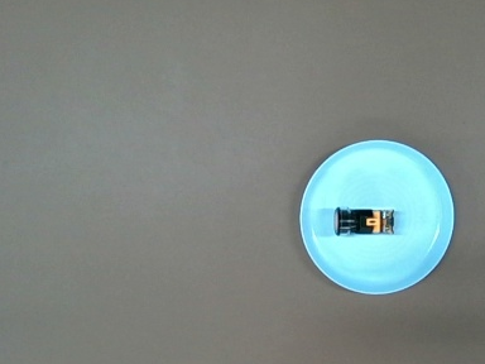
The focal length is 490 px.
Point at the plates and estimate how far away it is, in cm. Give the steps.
Position in the image: (377, 264)
Edge pixels: (299, 217), (454, 217)
Size in the image = 454 - 299 = 155 px
True size: about 18.8 cm
Depth = focal length * true size / size in the image = 490 * 18.8 / 155 = 59.4 cm
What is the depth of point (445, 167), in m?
0.606
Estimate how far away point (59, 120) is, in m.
0.597
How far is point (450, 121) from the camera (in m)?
0.600
